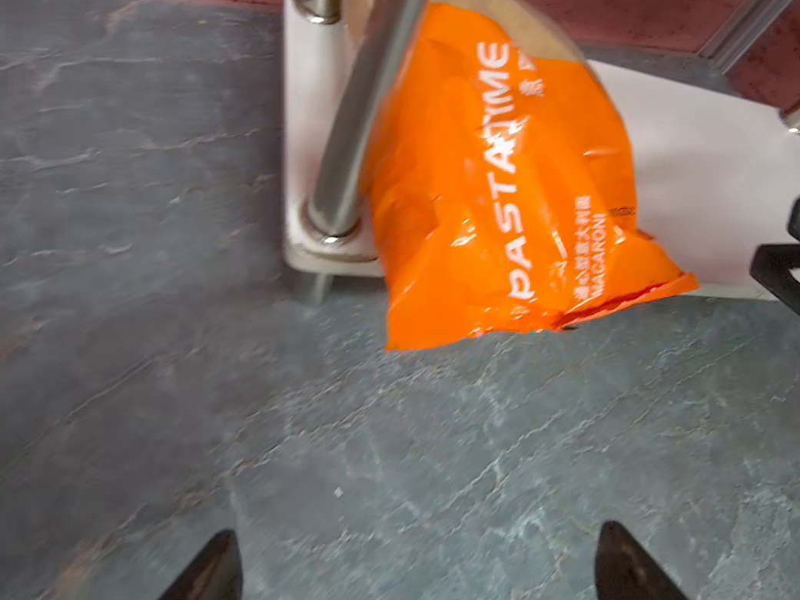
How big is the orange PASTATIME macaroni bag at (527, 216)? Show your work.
Real size ≈ 14.6 cm
Opposite edges: (501, 28), (544, 329)
Size in the image = √((544 - 501)² + (329 - 28)²) = 304 px
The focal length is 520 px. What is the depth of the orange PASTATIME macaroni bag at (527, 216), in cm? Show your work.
Depth = focal length × real size / size in the image = 520 × 14.6 / 304 = 25.0 cm
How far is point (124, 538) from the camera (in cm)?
21.5
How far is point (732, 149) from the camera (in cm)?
43.6
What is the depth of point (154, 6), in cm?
37.9
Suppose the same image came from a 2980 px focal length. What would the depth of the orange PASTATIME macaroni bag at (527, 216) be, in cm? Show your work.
Depth = focal length × real size / size in the image = 2980 × 14.6 / 304 = 143.1 cm
